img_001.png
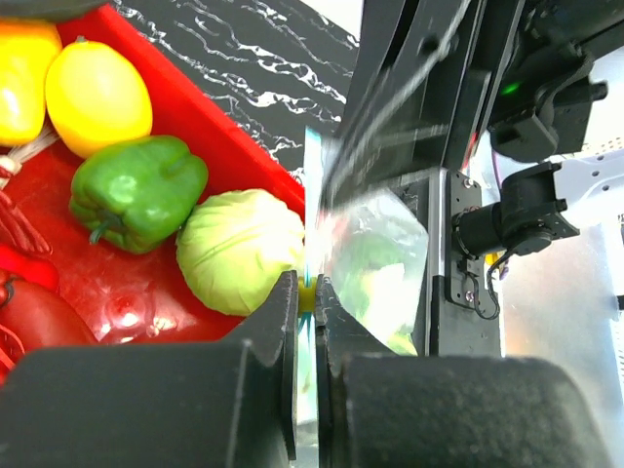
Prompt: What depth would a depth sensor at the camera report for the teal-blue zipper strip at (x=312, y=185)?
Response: ~158 mm

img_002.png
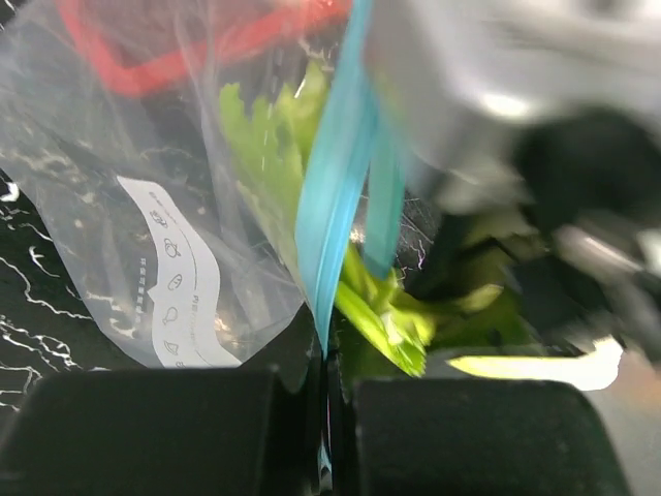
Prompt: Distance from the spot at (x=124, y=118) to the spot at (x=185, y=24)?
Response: ~82 mm

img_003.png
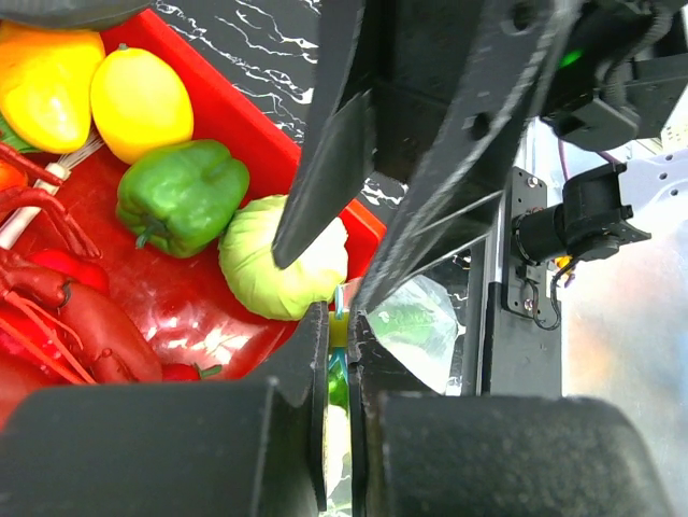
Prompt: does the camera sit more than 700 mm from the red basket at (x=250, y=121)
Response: no

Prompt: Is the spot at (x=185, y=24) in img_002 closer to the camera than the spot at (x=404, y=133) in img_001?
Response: no

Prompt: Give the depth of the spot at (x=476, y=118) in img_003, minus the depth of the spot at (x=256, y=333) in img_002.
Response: -197 mm

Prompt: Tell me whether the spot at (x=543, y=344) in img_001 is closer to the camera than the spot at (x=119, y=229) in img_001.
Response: no

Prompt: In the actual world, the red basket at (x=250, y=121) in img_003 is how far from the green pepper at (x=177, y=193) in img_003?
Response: ~80 mm

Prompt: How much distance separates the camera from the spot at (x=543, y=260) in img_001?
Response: ~640 mm

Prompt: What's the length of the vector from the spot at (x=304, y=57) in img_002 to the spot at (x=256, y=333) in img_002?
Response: ~223 mm

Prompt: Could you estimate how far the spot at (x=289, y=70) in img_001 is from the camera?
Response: ~451 mm

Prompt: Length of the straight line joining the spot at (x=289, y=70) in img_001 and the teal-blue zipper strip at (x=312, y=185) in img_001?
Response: ~343 mm

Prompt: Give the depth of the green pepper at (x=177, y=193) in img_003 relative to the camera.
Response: ~280 mm

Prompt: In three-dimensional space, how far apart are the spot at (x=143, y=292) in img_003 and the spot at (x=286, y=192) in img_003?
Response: ~136 mm

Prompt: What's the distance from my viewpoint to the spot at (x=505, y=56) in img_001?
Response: ~185 mm

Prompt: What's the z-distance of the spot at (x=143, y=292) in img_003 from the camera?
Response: ~322 mm

